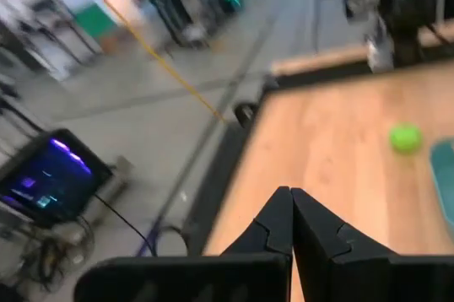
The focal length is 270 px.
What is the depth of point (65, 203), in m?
1.843
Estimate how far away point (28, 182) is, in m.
1.670
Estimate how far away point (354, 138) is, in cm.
53.1
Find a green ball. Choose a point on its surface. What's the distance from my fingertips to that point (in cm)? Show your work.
Where the fingertips would meet: at (293, 202), depth ≈ 11.0 cm
Green ball: at (405, 134), depth ≈ 45.0 cm
Forward = object depth - fingertip depth = 45.0 - 11.0 = 34.0 cm
Right of the fingertips ≈ 21.8 cm
Down from the fingertips ≈ -5.2 cm
Straight-line distance = √(forward² + right² + down²) = √(34.0² + 21.8² + (-5.2)²) = 40.7 cm
